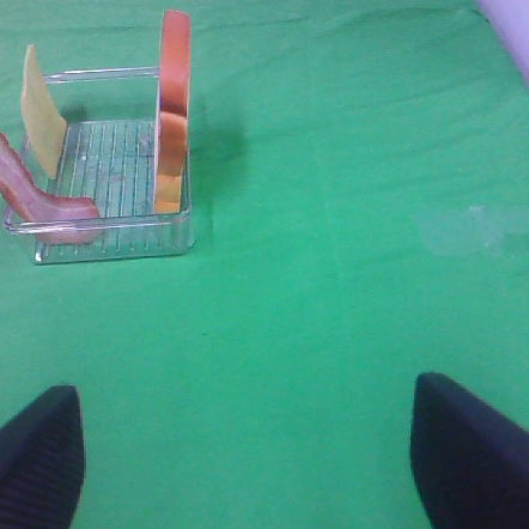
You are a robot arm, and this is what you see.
**I'm aiming for the bacon strip at pixel (x=4, y=168): left or right from here?**
left

**Quick check: fingertips to the bacon strip at pixel (x=4, y=168), along the approach axis, how far in cm? Just the number.**
32.5

